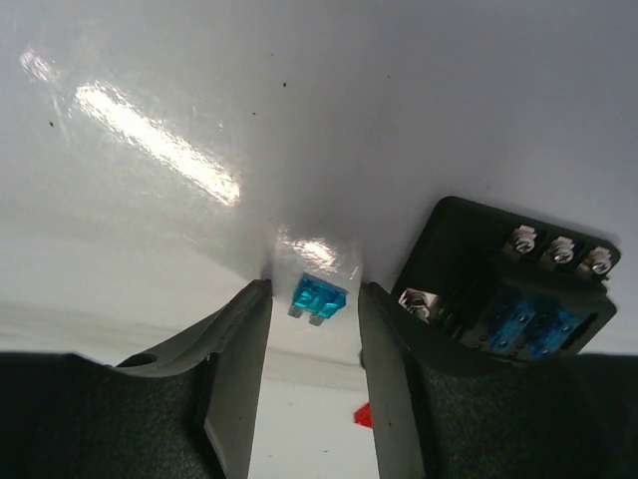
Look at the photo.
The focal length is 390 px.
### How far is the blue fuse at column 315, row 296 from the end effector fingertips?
4mm, roughly.

